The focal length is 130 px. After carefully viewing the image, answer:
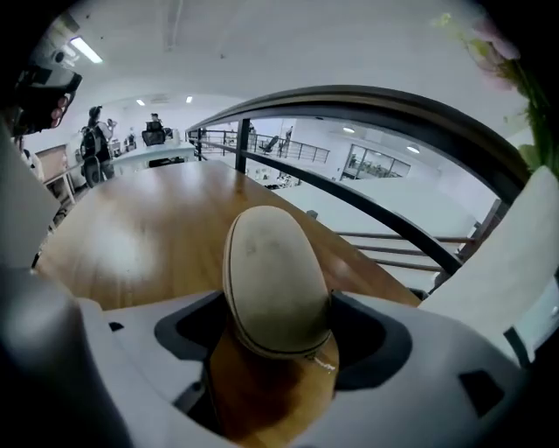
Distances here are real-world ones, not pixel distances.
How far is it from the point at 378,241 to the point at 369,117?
5.348 ft

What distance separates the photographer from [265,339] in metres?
0.079

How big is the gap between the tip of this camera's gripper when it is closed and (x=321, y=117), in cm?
38.5

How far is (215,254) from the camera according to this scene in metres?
0.159

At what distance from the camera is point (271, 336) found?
0.263ft

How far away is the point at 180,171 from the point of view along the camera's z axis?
0.425 metres

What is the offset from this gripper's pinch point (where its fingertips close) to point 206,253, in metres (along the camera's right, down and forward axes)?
(-0.087, -0.017, 0.051)

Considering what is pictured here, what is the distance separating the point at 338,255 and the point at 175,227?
0.859 ft

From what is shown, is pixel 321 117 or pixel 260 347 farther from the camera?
pixel 321 117

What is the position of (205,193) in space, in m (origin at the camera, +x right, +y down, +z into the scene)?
(-0.176, -0.076, 0.290)

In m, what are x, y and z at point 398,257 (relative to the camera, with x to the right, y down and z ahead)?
(1.389, 0.372, 1.192)

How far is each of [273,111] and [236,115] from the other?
1.079 feet

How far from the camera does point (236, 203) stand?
0.271 metres

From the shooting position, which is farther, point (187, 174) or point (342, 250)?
point (187, 174)

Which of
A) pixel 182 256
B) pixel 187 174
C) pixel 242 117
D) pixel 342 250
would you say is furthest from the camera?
pixel 242 117

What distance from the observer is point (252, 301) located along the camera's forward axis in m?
0.088

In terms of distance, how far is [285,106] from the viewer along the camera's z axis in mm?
322

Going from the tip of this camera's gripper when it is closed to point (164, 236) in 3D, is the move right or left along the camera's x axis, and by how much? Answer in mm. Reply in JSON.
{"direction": "left", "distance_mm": 167}

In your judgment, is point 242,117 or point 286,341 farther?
point 242,117

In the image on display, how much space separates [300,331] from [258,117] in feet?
2.123

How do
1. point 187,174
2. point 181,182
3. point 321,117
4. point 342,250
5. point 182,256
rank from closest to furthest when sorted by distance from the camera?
point 182,256 < point 342,250 < point 321,117 < point 181,182 < point 187,174

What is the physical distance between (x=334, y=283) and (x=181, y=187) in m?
0.409

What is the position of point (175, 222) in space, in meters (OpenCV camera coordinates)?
(-0.176, -0.005, 0.194)

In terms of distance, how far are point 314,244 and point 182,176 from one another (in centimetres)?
46.7

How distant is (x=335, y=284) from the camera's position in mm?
150

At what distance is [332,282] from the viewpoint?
0.150 metres

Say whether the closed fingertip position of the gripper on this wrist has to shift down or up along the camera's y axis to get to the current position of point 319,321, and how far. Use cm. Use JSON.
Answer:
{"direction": "down", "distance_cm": 2.4}
